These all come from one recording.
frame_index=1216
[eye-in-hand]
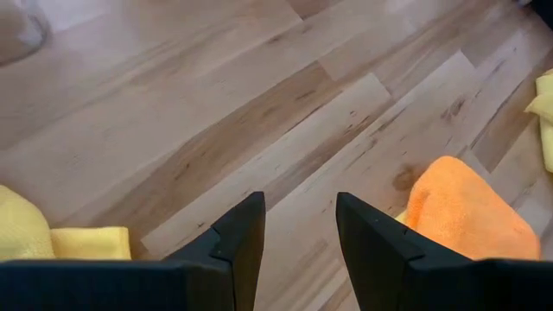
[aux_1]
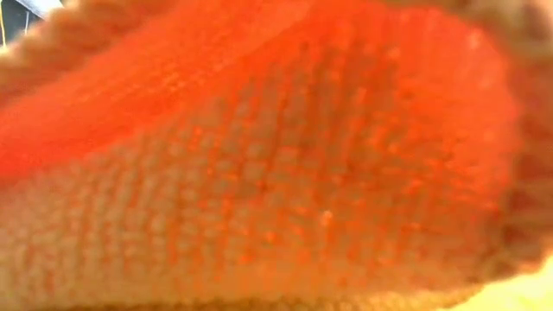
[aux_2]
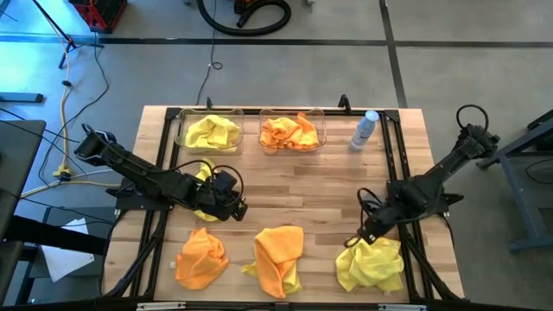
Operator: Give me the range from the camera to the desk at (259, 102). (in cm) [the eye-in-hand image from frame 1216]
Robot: 26.3 centimeters
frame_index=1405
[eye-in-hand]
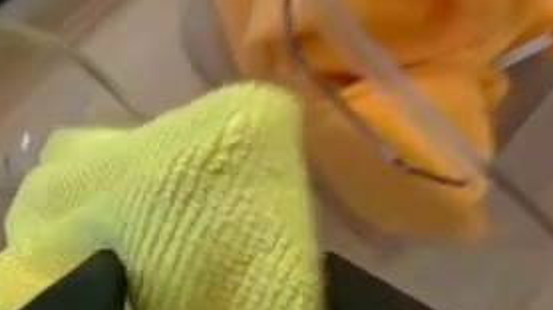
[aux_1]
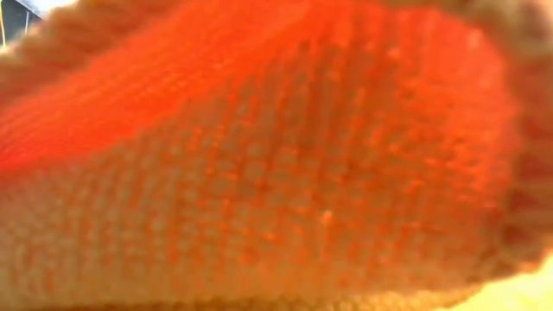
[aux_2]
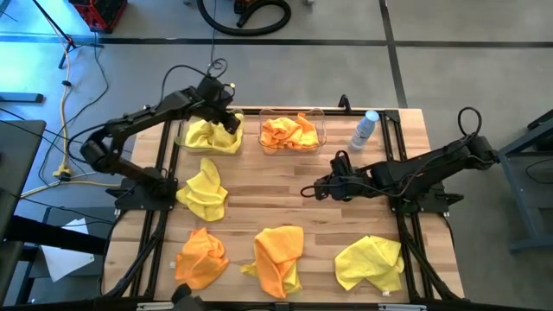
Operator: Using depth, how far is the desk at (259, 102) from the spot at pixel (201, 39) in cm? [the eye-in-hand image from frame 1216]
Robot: 8.2 centimeters
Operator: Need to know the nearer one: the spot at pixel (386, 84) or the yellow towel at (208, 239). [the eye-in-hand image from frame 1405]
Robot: The yellow towel at (208, 239)
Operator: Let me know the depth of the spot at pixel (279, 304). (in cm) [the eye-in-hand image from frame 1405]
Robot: 9.2 centimeters
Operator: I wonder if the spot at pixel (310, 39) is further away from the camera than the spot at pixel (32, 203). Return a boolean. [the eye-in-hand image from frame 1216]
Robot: True
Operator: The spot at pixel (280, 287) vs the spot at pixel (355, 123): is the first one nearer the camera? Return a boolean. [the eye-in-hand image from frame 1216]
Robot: True
